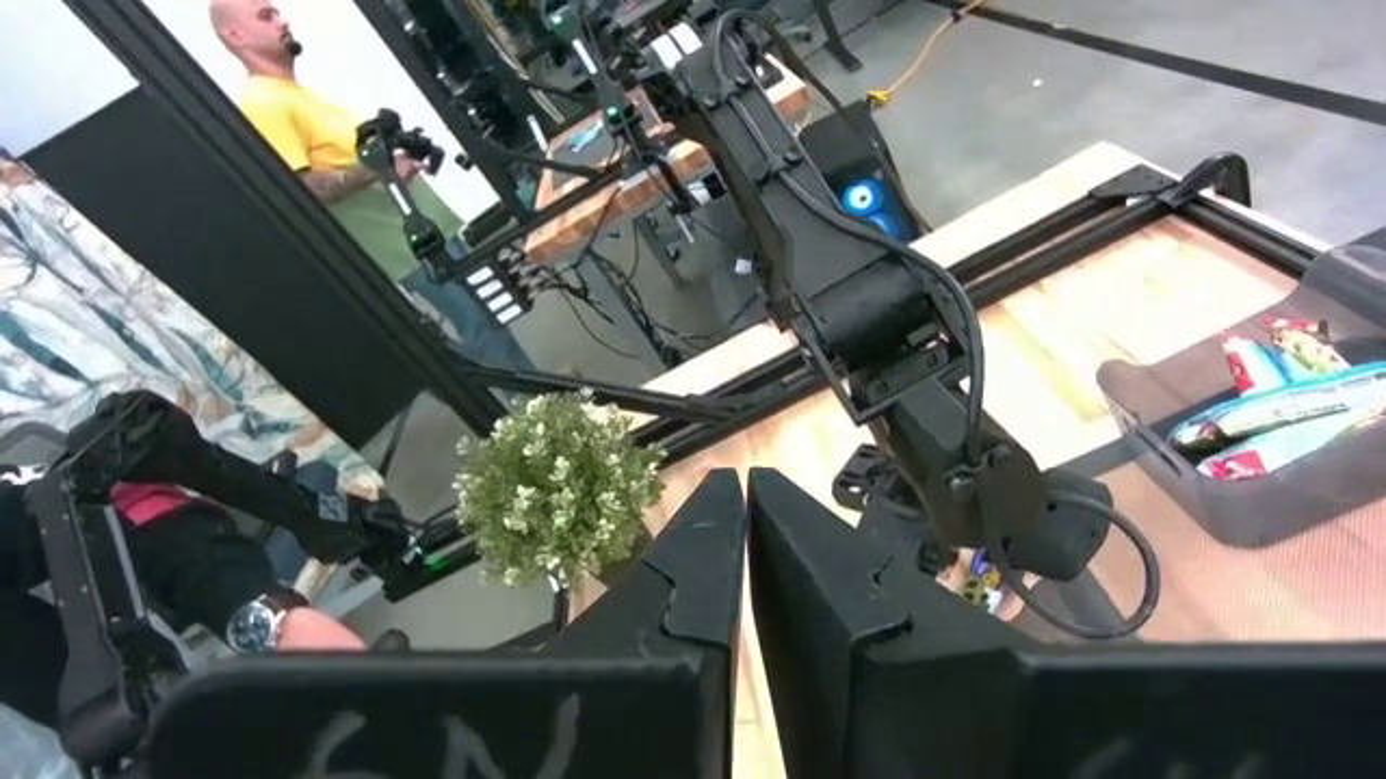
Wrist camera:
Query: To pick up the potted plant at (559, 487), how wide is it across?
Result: 17.9 centimeters
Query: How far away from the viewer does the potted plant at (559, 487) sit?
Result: 57.8 centimeters
